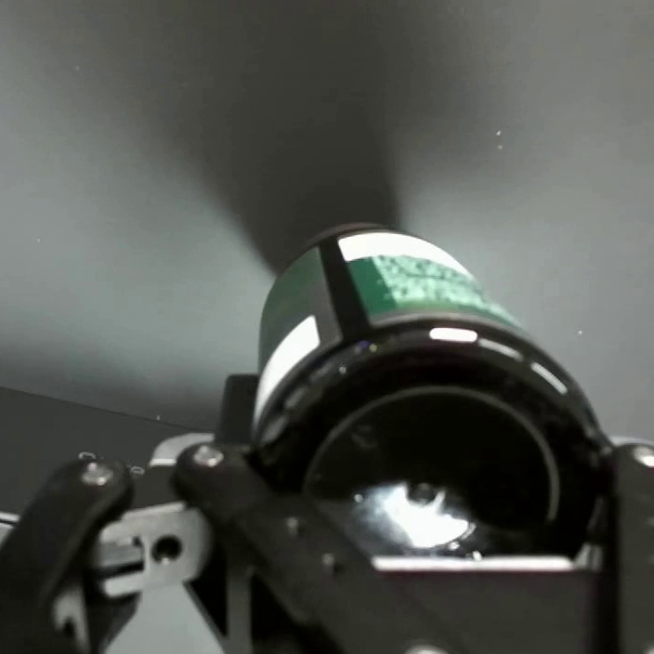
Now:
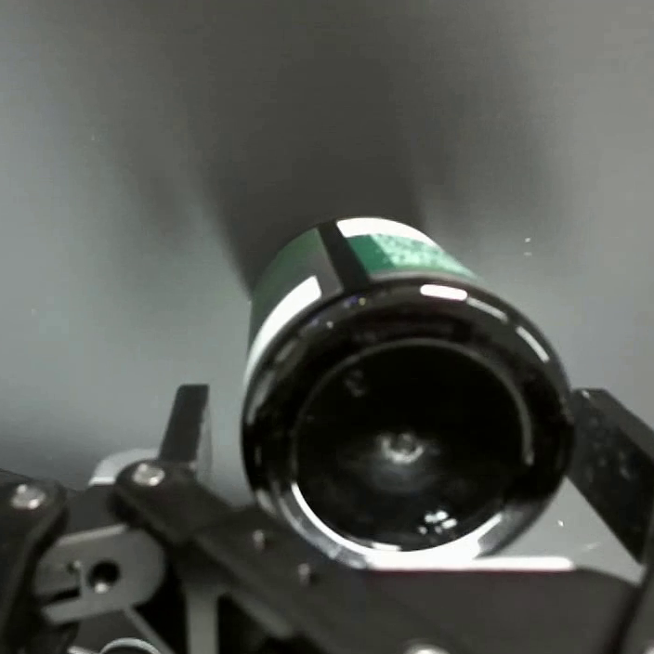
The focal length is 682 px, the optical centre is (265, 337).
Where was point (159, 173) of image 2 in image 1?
[146, 98]
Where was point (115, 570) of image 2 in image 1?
on the gripper
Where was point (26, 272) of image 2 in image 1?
[31, 204]
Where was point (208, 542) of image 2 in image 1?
on the gripper
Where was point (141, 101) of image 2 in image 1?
[123, 28]
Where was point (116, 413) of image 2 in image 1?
[127, 333]
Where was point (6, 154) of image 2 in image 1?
[2, 91]
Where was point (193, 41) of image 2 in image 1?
out of view
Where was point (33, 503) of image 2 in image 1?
on the gripper
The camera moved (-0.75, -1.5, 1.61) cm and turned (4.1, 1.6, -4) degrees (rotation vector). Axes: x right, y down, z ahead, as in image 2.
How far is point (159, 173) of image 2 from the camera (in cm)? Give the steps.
Match in image 1: (146, 98)
Lens distortion: small
With the camera's turn undone = (146, 98) rotated by (-4.1, -1.6, 4) degrees = (144, 142)
Parallax in y = 142 − 173 = -31 px
Pixels from centre = 142 − 337 = -195 px
Depth = (focal length × move down − pixels from centre × move ahead) / parallax = (682 × (-1.5) − (-195) × 1.61) / (-31) = (-1023 − (-313.95)) / (-31) = -709.05 / (-31) = 22.9 cm
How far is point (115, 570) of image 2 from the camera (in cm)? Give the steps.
Match in image 1: it moves with the camera, so can't triangulate
Estimated depth ≈ 11.4 cm
